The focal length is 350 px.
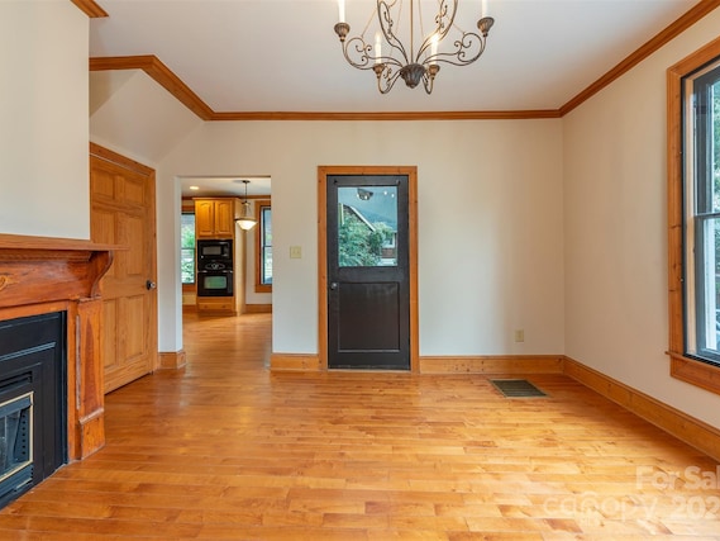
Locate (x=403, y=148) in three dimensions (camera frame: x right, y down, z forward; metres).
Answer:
(0.43, -1.21, 3.46)

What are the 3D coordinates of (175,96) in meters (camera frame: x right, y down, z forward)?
(-1.56, -1.46, 2.95)

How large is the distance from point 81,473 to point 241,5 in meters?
2.67

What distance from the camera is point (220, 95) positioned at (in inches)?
121

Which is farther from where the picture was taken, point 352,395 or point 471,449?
point 352,395

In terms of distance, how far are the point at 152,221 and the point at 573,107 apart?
13.7 feet

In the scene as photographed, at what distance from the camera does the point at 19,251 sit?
1.51 m

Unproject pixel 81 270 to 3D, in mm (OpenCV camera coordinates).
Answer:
(-1502, 0, 1893)

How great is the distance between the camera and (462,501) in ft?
5.25

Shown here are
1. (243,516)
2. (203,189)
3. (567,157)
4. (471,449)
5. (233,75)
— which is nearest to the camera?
(243,516)

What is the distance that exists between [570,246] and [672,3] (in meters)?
1.89

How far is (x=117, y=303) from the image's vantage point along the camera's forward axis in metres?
3.06

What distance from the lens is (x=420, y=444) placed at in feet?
6.90

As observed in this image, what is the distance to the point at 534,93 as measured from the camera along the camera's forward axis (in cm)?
303

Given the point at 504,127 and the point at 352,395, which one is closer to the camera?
the point at 352,395

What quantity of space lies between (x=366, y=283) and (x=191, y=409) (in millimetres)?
1837

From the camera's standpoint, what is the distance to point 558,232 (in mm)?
3437

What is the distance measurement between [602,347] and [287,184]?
3178mm

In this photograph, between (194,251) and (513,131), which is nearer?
(513,131)

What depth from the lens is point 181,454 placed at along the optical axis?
6.58 ft

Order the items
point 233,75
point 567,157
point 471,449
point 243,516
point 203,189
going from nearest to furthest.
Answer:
point 243,516 < point 471,449 < point 233,75 < point 567,157 < point 203,189

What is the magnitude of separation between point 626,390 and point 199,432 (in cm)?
304

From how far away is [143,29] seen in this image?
2196mm
